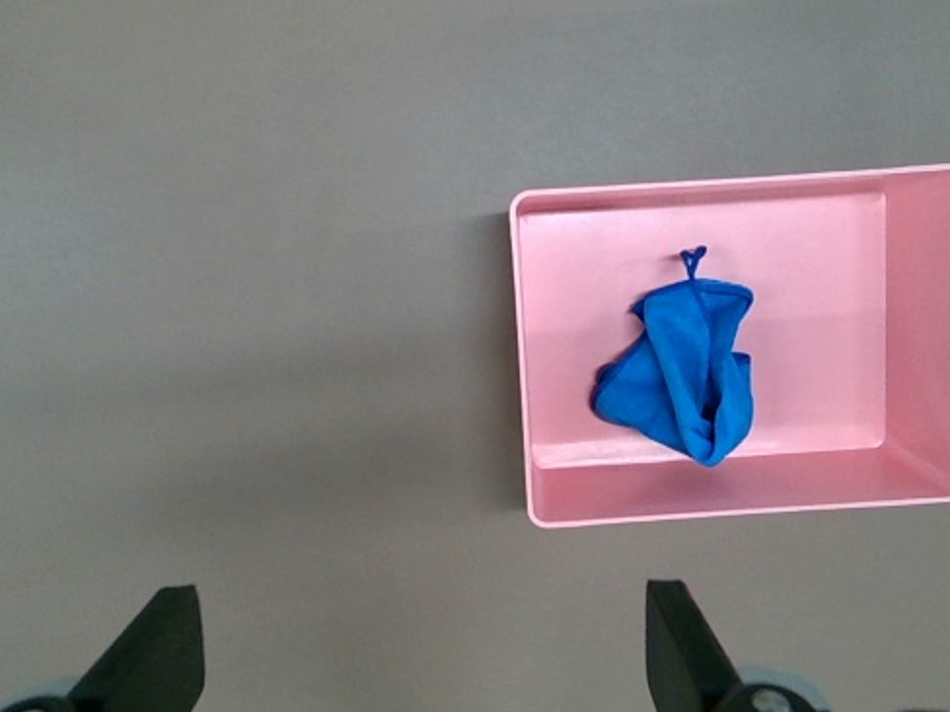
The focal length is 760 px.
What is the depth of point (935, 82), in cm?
59.3
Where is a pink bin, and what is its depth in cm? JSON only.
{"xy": [855, 261], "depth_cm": 61.1}
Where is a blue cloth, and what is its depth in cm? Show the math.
Location: (678, 386)
Edges: (655, 438), (732, 285)
Apparent size = √((732 - 655)² + (438 - 285)²) = 171 px
True size ≈ 13.5 cm
Distance from the camera = focal length · true size / apparent size = 760 · 13.5 / 171 = 60.0 cm
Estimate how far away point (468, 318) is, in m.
0.623
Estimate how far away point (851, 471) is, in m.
0.595
